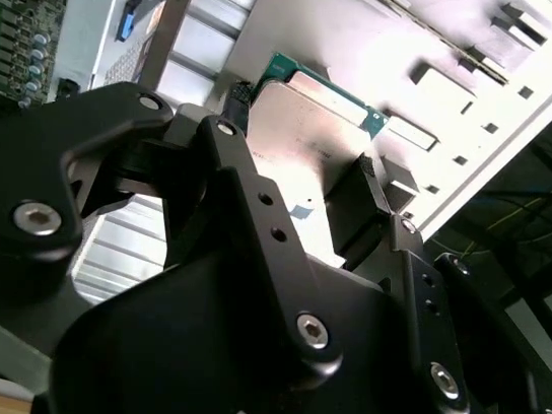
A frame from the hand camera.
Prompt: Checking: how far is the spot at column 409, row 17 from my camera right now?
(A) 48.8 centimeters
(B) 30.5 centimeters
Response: (B) 30.5 centimeters

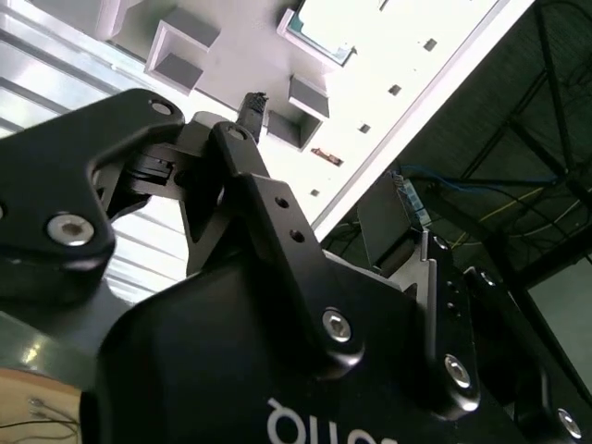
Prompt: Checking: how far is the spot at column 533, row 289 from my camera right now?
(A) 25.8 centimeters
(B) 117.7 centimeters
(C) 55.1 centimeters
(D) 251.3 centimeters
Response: (B) 117.7 centimeters

